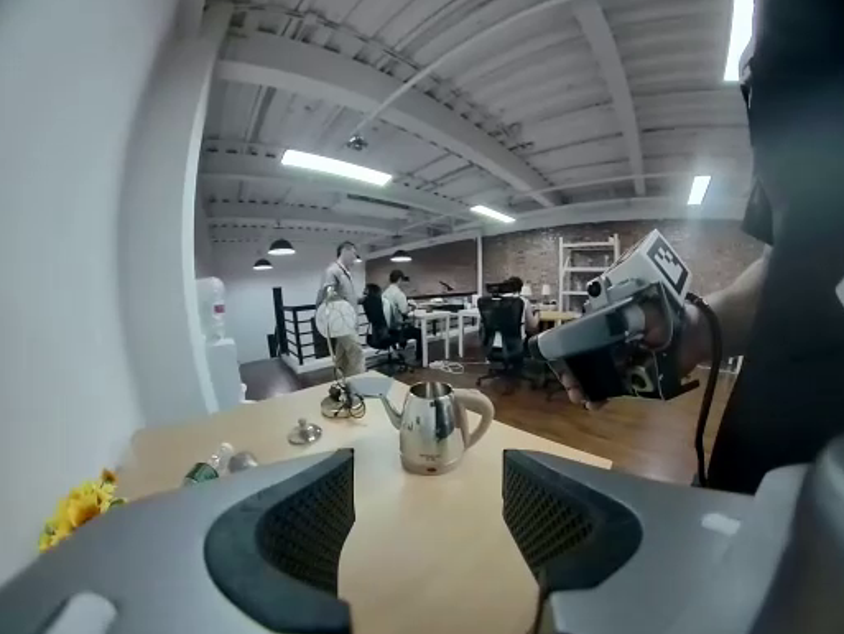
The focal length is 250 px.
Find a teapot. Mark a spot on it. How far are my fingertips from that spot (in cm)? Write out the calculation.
Where the fingertips would meet: pixel (439, 451), depth ≈ 11.0 cm
Teapot: pixel (433, 420), depth ≈ 49.3 cm
Ahead = object depth - fingertip depth = 49.3 - 11.0 = 38.3 cm
Right of the fingertips ≈ 1.4 cm
Down from the fingertips ≈ 11.8 cm
Total distance = √(ahead² + right² + down²) = √(38.3² + 1.4² + 11.8²) = 40.1 cm
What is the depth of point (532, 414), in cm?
215.2
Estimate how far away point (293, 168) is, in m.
2.678
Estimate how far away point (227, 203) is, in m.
3.430
